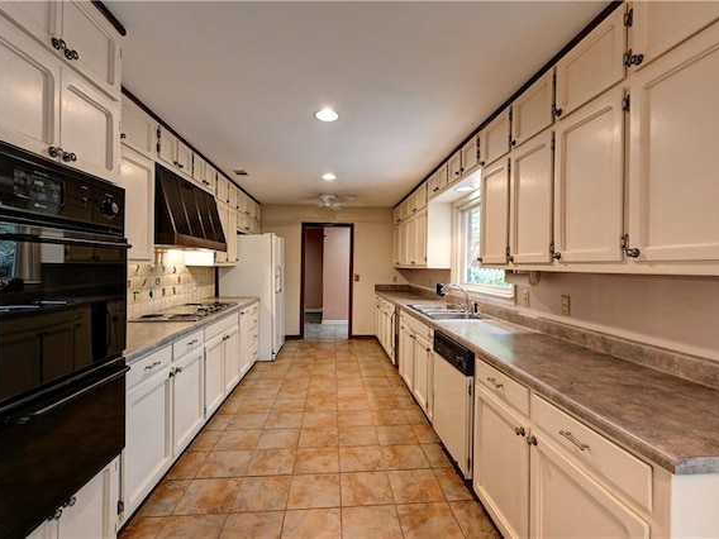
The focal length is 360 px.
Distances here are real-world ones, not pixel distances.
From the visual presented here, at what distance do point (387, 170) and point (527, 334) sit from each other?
2.35 meters

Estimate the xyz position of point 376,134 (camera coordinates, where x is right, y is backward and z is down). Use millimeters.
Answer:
(137, -2821, -1070)

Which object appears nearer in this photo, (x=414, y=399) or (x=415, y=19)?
(x=415, y=19)

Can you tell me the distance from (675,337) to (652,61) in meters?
1.02

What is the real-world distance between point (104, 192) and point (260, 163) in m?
2.38

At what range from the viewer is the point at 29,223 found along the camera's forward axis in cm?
107

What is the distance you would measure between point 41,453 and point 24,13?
140 cm

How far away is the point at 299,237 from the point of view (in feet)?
20.0

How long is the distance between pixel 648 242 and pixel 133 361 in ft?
7.23

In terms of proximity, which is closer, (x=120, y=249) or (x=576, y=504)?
(x=576, y=504)

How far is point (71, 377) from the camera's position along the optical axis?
125 cm

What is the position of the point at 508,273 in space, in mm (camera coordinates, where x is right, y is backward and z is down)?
(1050, -2509, 31)

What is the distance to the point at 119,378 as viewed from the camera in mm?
1529

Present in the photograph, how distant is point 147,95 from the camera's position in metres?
2.20

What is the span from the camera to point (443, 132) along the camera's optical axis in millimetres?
2746

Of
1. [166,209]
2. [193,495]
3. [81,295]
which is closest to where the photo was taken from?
[81,295]

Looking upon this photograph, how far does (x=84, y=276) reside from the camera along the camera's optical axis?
1.30 metres

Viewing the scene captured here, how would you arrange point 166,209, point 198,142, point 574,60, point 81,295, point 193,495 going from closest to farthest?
point 81,295 → point 574,60 → point 193,495 → point 166,209 → point 198,142

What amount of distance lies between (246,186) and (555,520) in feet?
15.0

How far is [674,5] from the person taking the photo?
3.74 feet

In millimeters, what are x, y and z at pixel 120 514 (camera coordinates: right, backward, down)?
(-1114, -1656, 1144)

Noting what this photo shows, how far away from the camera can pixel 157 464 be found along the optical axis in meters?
2.03
